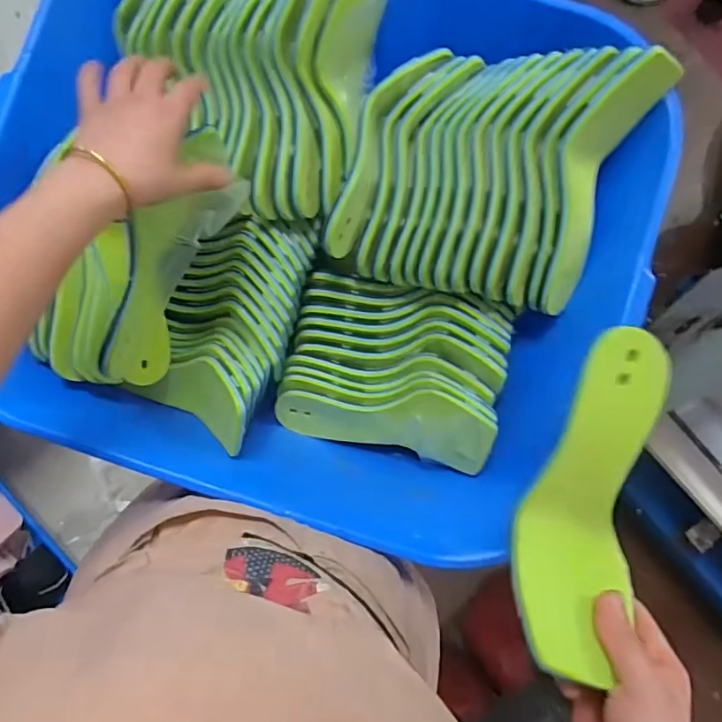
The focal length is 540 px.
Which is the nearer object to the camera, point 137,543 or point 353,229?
point 137,543

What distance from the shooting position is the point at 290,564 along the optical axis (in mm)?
361

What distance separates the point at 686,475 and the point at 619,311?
18.2cm

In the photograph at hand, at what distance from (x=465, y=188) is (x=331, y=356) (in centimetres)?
21.3

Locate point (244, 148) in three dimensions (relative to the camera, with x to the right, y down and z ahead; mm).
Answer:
(-116, -210, 522)

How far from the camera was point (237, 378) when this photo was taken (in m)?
0.473

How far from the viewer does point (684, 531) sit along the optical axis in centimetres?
58.2

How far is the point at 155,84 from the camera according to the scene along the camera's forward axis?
384 mm

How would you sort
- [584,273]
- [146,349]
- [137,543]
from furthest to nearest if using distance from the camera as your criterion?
1. [584,273]
2. [146,349]
3. [137,543]

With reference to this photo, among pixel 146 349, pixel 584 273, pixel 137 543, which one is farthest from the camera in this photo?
pixel 584 273

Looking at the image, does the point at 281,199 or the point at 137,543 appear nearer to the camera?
the point at 137,543

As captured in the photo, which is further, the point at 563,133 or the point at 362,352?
the point at 362,352

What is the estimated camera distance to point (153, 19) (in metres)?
0.502

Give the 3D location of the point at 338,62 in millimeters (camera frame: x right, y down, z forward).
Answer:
(-24, -288, 524)

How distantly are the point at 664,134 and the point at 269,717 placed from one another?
55.4cm

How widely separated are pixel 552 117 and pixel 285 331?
0.305m

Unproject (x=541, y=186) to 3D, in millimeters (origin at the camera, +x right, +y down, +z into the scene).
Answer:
(158, -156, 508)

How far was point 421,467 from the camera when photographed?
0.574m

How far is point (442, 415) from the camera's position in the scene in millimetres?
549

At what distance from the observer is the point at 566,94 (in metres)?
0.490

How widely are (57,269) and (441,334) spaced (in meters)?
0.374

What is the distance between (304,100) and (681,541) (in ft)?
1.906

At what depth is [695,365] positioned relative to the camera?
51.0 cm
